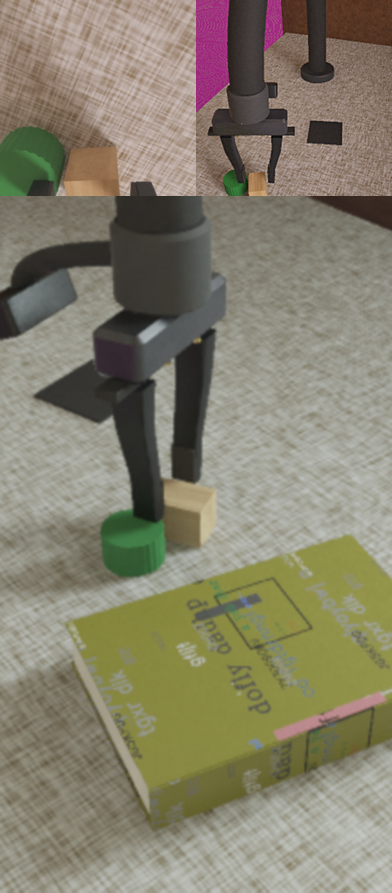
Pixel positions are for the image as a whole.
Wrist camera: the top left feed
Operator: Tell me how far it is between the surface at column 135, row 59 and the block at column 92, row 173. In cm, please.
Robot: Straight line: 6.1 cm.
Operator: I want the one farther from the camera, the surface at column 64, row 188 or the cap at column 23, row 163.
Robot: That would be the surface at column 64, row 188.
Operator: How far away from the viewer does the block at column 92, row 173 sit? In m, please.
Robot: Somewhere near 0.121 m.
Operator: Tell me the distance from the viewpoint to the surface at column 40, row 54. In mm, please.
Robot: 124 mm from the camera.
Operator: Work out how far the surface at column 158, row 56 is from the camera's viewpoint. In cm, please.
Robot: Somewhere near 12.3 cm.
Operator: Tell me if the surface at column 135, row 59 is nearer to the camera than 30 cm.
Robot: yep
